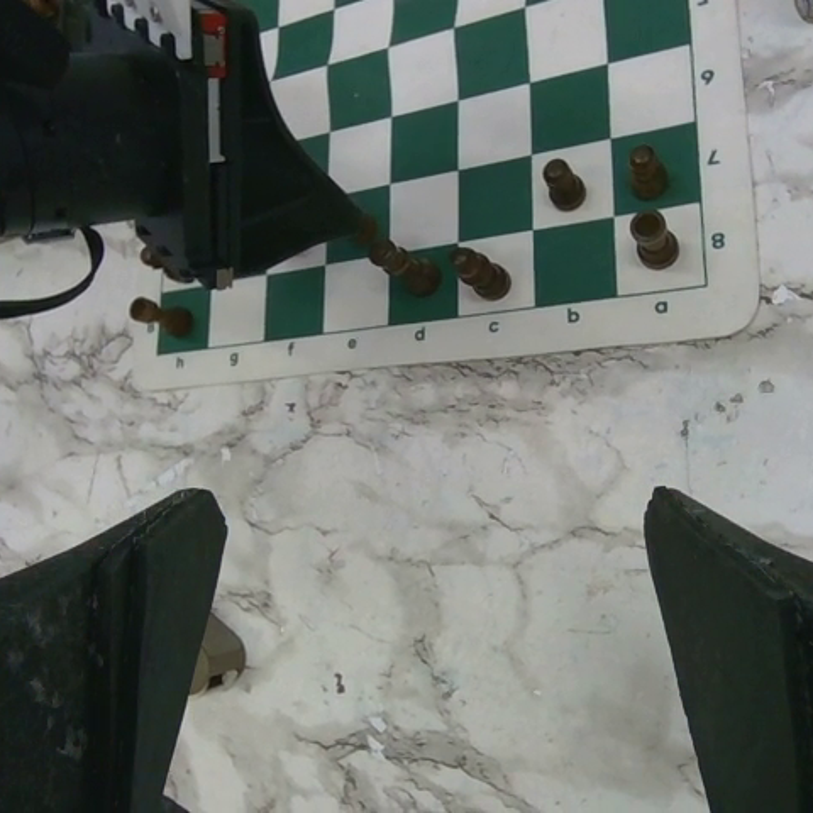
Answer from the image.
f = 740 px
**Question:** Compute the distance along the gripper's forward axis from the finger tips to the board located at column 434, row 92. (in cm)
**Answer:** 27.8 cm

